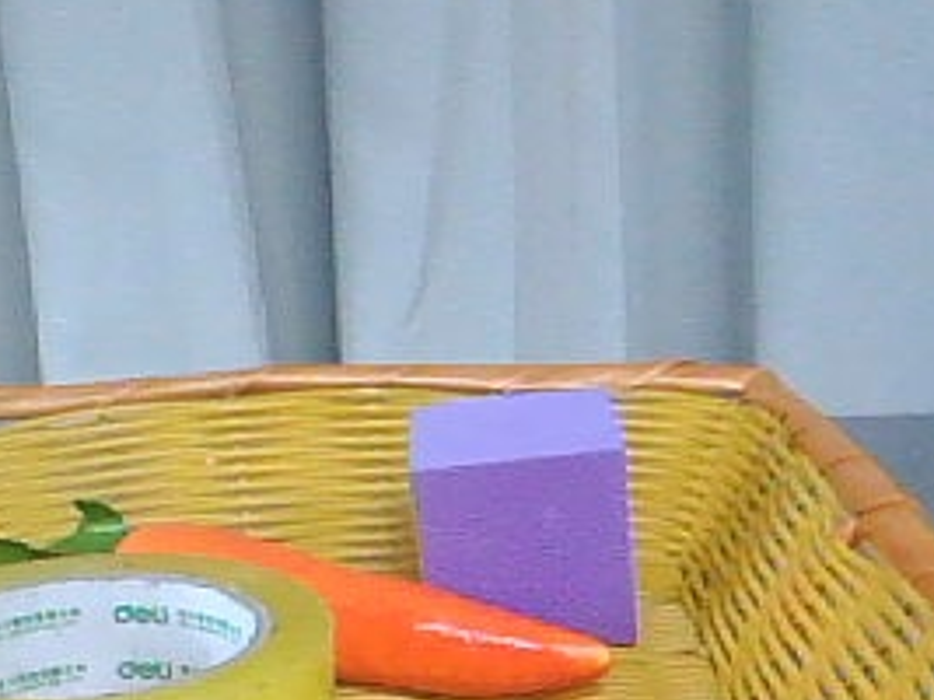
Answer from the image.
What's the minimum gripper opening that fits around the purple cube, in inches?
I'd say 2.3 inches.

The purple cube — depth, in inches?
Depth: 18.3 inches.

